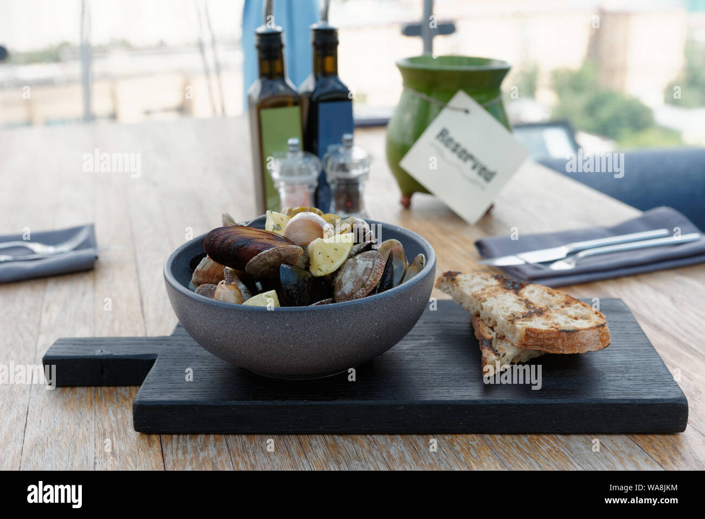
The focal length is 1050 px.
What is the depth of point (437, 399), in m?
0.679
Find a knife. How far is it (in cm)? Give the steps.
Pixel: (570, 248)
Edge pixels: (480, 264), (669, 232)
Size in pixels = √((669 − 480)² + (264 − 232)²) = 192 px
True size ≈ 17.1 cm
Depth = focal length × true size / size in pixels = 1050 × 17.1 / 192 = 93.5 cm
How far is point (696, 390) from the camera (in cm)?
72.5
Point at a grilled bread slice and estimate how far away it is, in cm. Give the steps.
Pixel: (529, 312)
Edge pixels: (436, 280), (609, 341)
Size in pixels = √((609 − 436)² + (341 − 280)²) = 183 px
True size ≈ 13.1 cm
Depth = focal length × true size / size in pixels = 1050 × 13.1 / 183 = 75.2 cm
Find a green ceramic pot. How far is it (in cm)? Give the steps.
Pixel: (441, 89)
Edge pixels: (387, 160), (480, 58)
Size in pixels = √((480 − 387)² + (160 − 58)²) = 138 px
True size ≈ 14.2 cm
Depth = focal length × true size / size in pixels = 1050 × 14.2 / 138 = 108.0 cm
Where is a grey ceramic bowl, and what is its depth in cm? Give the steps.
Pixel: (302, 324)
Edge pixels: (183, 324), (422, 312)
Size in pixels = √((422 − 183)² + (324 − 312)²) = 239 px
True size ≈ 15.2 cm
Depth = focal length × true size / size in pixels = 1050 × 15.2 / 239 = 66.8 cm
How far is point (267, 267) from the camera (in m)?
0.677
